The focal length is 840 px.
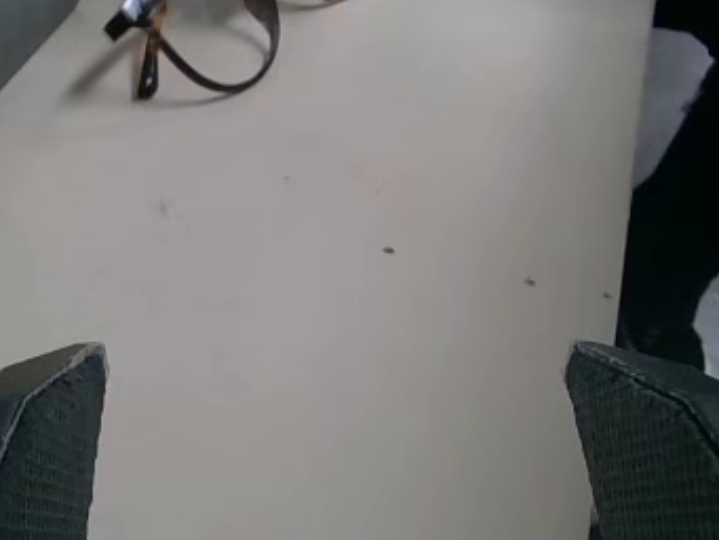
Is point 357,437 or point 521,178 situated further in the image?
point 521,178

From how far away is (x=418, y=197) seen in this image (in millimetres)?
234

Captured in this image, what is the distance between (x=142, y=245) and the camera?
0.210 metres

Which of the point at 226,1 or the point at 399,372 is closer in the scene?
the point at 399,372

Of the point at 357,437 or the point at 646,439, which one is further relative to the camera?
the point at 357,437

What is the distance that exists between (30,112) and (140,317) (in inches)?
3.59

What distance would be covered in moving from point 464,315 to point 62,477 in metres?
0.135

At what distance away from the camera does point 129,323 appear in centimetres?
19.2

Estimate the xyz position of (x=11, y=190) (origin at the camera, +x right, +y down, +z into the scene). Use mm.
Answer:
(-95, -22, 220)

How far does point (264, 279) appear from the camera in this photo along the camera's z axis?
20.6 centimetres

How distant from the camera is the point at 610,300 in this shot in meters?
0.215

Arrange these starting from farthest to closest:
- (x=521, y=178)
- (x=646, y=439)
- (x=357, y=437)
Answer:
(x=521, y=178), (x=357, y=437), (x=646, y=439)

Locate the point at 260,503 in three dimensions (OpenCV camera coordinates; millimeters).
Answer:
(-20, 46, 163)

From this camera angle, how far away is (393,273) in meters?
0.213

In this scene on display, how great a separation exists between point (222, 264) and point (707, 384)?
14.1 cm

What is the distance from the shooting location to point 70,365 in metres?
0.089

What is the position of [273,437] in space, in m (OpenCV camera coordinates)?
(-0.018, 0.035, 0.174)

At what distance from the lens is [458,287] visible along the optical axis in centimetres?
21.2

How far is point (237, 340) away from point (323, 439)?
0.033 m

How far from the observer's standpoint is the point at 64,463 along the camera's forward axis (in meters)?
0.084

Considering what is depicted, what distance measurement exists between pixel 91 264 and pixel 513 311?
10.4cm

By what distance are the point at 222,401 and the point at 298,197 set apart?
0.071 metres

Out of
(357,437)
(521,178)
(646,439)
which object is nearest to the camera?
(646,439)
